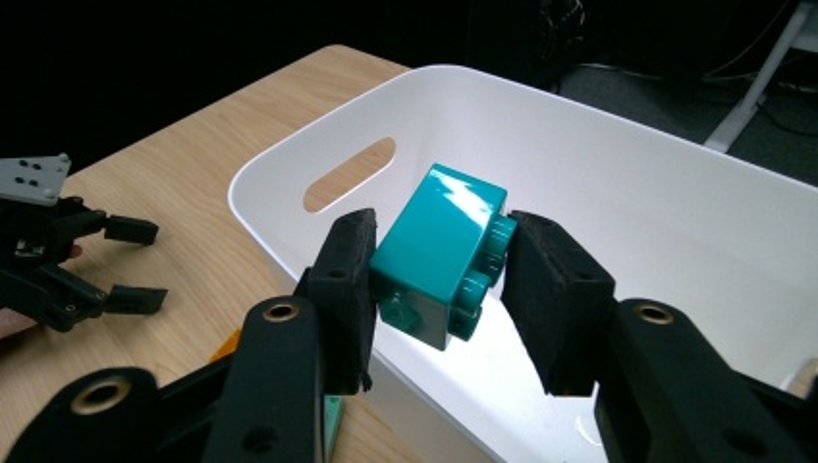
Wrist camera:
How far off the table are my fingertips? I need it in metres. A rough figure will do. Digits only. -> 0.19
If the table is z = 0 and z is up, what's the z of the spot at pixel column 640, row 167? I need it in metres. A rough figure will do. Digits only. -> 0.12
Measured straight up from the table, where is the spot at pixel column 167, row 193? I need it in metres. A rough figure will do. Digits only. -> 0.00
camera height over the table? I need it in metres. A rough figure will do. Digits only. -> 0.28
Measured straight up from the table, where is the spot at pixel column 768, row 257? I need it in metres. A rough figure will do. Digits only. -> 0.11
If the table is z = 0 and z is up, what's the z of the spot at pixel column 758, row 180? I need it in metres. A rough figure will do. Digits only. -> 0.14
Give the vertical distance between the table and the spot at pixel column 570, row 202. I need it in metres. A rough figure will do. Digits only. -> 0.08
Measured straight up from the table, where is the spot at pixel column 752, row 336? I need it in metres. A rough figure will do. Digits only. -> 0.06
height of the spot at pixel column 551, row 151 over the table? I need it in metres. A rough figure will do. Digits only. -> 0.11
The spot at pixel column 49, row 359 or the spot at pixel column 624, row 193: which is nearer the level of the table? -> spot at pixel column 49, row 359
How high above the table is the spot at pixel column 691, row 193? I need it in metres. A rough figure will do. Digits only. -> 0.12
